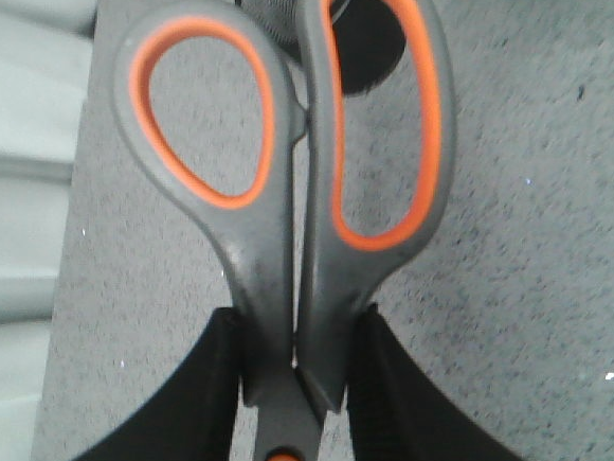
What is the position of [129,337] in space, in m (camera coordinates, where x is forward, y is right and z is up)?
(0.467, -0.156, -0.094)

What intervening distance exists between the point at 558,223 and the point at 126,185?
1.197 ft

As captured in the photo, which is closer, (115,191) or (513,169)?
(513,169)

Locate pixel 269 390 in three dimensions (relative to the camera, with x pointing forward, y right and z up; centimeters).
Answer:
(11.5, -0.8, -3.4)

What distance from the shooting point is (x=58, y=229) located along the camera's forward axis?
51.4 cm

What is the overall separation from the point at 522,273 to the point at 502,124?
0.096 m

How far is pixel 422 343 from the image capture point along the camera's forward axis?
350 millimetres

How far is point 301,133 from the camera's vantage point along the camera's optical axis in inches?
4.57

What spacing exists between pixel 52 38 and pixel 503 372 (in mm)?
483

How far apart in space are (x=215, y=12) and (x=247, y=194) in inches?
1.53

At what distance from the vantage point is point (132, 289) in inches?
18.55

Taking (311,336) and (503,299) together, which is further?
(503,299)

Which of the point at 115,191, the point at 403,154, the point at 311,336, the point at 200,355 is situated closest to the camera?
the point at 200,355

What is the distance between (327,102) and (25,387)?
494mm

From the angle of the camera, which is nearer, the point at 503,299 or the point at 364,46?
the point at 503,299

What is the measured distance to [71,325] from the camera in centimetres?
50.1

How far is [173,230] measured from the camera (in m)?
0.457

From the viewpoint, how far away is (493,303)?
0.332 metres

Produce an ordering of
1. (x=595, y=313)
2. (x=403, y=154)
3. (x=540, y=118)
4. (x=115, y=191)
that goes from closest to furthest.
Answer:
(x=595, y=313) < (x=540, y=118) < (x=403, y=154) < (x=115, y=191)

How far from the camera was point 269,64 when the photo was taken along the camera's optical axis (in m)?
0.112

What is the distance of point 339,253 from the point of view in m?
0.113

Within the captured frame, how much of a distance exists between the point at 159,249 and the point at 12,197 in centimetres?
14.6

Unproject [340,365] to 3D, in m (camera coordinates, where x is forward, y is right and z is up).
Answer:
(0.116, 0.007, -0.029)
